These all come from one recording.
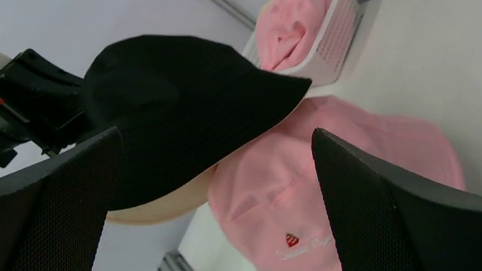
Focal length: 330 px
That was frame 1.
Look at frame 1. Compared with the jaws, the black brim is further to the left in the image.
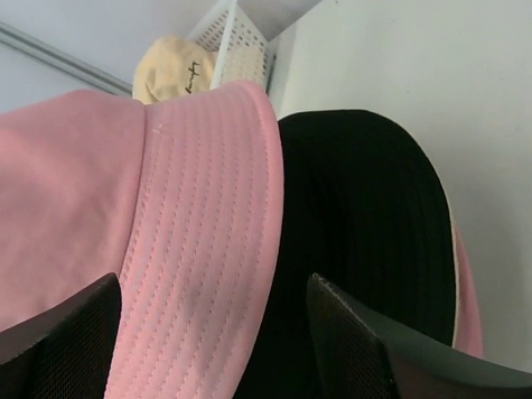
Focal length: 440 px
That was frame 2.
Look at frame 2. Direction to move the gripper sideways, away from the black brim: left.
